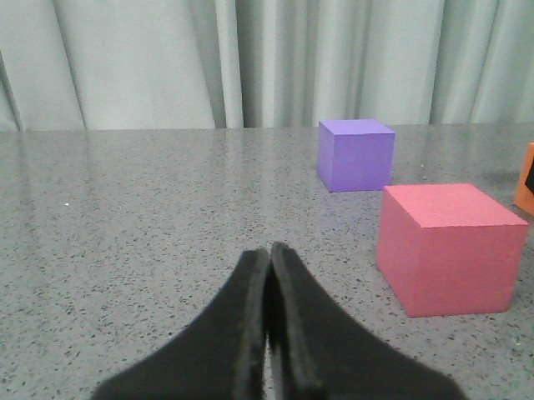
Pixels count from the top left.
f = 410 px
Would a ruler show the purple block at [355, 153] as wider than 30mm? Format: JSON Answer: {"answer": true}
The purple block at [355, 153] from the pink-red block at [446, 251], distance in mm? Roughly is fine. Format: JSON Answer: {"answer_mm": 185}
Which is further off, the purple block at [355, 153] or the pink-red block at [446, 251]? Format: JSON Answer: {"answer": "purple block"}
